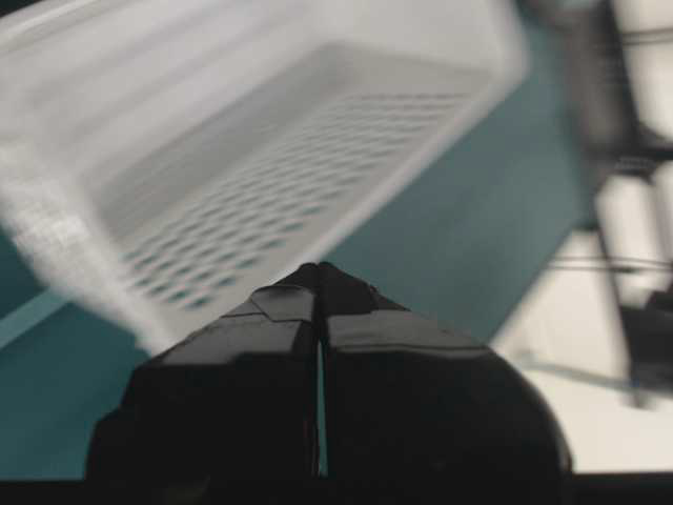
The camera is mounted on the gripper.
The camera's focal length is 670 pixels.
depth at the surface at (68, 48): 35 cm.
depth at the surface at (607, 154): 78 cm.
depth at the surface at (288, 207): 36 cm.
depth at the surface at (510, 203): 65 cm.
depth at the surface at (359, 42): 49 cm.
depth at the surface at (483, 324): 63 cm.
